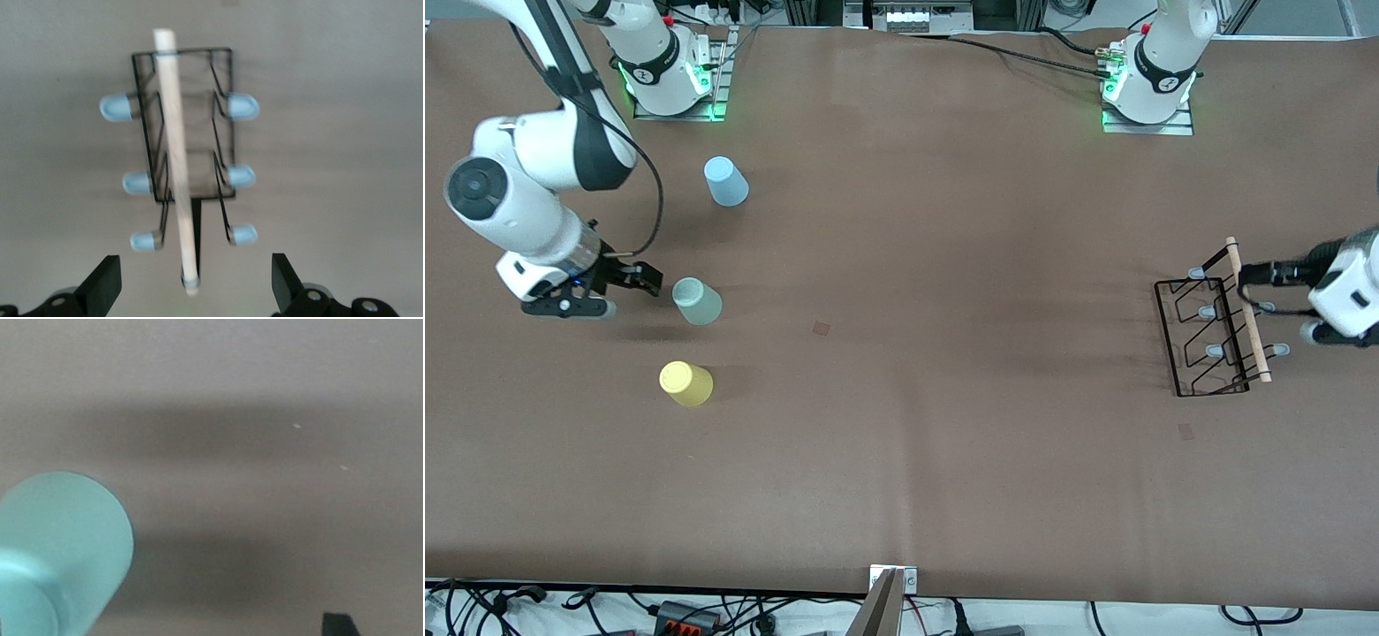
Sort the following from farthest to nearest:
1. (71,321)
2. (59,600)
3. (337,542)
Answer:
(337,542) → (71,321) → (59,600)

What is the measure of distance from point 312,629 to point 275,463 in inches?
3.62

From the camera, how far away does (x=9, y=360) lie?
26.1 cm

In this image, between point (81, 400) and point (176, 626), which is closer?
point (81, 400)

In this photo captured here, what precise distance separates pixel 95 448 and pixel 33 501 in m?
0.04

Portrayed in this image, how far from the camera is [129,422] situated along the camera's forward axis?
0.27 m

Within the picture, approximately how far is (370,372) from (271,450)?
0.06 metres

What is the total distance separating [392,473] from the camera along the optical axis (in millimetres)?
274

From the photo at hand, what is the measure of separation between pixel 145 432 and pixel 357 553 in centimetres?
12.4

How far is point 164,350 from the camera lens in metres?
0.26

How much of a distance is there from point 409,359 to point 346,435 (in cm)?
4.7

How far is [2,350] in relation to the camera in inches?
10.22

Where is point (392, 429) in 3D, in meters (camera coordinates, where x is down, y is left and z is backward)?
(-0.024, -0.089, -0.268)

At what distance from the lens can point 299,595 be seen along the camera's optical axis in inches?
11.44

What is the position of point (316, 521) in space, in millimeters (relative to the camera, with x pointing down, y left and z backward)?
(22, -53, -280)

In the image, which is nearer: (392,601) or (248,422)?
(248,422)

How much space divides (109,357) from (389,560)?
17.5 cm

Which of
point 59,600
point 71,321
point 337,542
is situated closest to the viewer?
point 59,600

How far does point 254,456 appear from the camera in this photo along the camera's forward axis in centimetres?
27.2

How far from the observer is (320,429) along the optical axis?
10.57 inches

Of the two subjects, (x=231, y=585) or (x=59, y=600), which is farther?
(x=231, y=585)

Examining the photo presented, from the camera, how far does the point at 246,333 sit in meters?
0.26

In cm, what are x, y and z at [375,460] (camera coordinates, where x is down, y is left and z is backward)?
(-0.9, -8.1, -27.2)
